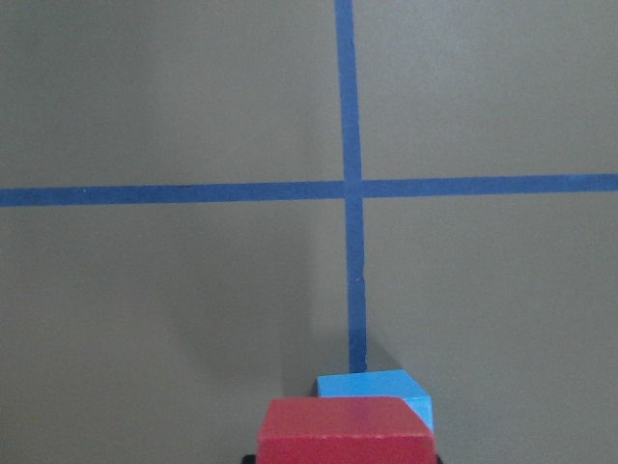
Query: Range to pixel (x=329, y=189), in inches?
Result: Approximately 9.6 inches.
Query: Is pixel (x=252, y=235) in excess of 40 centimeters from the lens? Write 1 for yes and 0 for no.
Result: 0
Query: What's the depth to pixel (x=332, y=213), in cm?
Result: Approximately 24.5 centimeters.
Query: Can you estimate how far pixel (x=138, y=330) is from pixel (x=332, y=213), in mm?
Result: Approximately 121 millimeters.
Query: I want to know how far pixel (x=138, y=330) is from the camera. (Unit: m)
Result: Approximately 0.239 meters.
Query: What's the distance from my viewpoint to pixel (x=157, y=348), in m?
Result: Approximately 0.239 meters.
